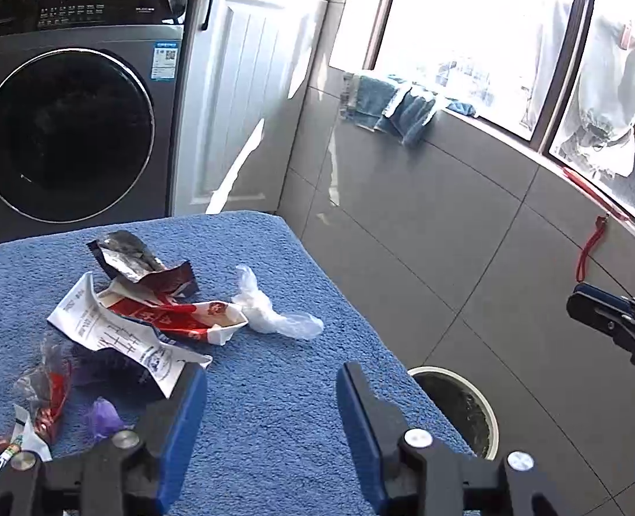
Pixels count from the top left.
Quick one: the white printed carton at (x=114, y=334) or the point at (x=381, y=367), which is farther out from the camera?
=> The point at (x=381, y=367).
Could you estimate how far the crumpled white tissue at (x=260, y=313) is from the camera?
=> 34.1 cm.
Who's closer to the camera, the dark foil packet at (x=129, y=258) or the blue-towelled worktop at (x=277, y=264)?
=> The dark foil packet.
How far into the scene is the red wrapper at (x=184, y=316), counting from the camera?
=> 31.4 cm.
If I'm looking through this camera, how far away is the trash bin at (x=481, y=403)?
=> 63.7 cm.
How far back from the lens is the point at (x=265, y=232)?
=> 50.5 cm.
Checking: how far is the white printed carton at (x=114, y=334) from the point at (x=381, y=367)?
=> 26.2 cm.
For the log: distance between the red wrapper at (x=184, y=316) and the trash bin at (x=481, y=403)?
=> 61.6 cm.
